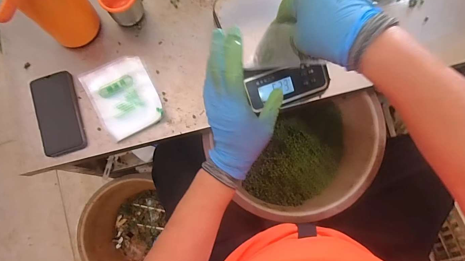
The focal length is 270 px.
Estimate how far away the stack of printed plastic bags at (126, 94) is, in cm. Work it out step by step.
Edge pixels: (108, 63), (141, 131)
Real size across the view ≈ 13.8 cm
Apparent size = √((141 - 108)² + (131 - 63)²) = 76 px
Depth = focal length × real size / apparent size = 270 × 13.8 / 76 = 49.0 cm
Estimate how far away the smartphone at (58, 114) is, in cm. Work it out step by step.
Edge pixels: (49, 74), (67, 154)
Real size across the view ≈ 15.1 cm
Apparent size = √((67 - 49)² + (154 - 74)²) = 82 px
Depth = focal length × real size / apparent size = 270 × 15.1 / 82 = 49.7 cm
